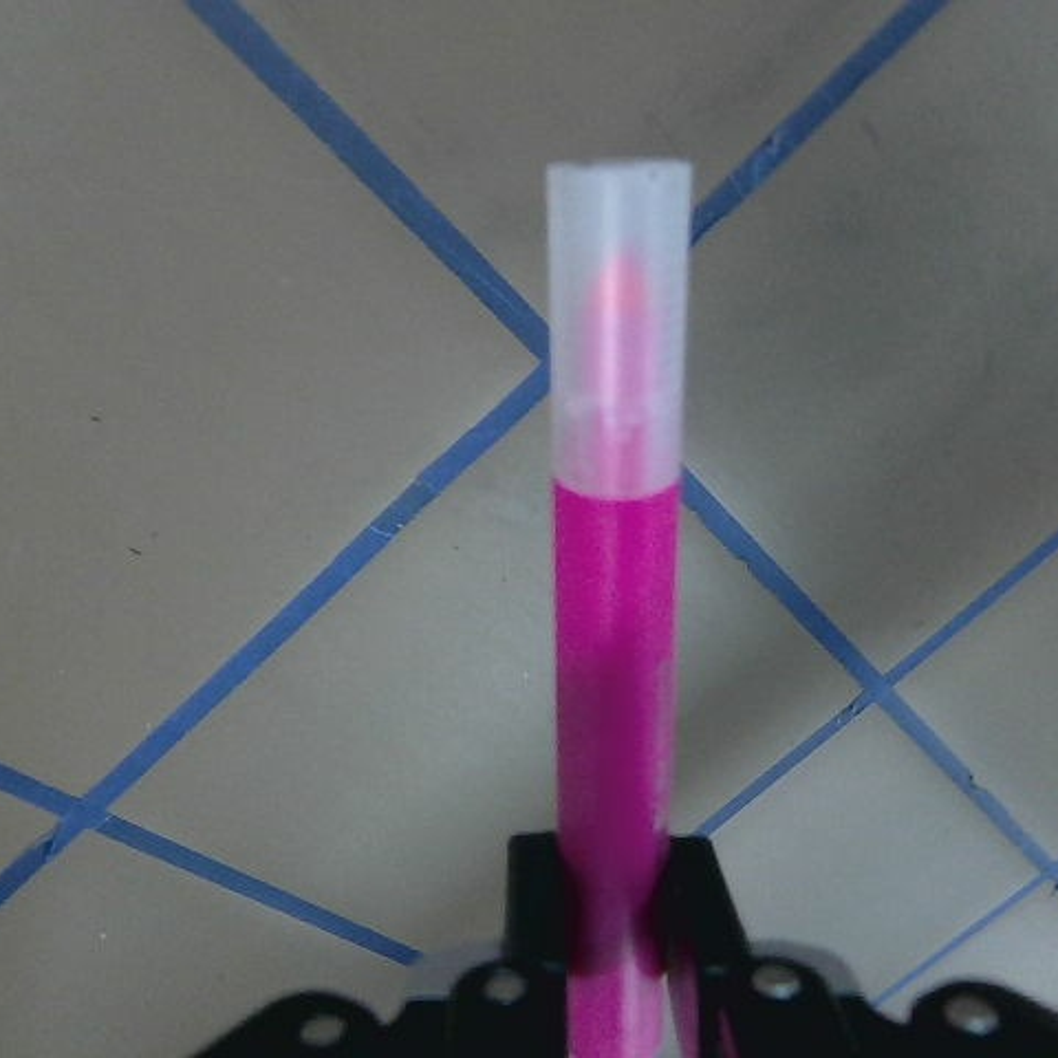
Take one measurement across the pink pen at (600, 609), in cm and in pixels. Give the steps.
Actual size ≈ 1.4 cm
Edges: (556, 609), (673, 609)
Size in pixels = 673 - 556 = 117 px
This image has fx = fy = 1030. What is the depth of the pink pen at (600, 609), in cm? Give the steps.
Distance from the camera = focal length · actual size / size in pixels = 1030 · 1.4 / 117 = 12.3 cm
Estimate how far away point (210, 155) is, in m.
0.272
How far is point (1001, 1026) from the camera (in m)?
0.102
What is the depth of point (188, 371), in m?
0.301
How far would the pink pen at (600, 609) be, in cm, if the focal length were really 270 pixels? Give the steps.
Distance from the camera = focal length · actual size / size in pixels = 270 · 1.4 / 117 = 3.2 cm
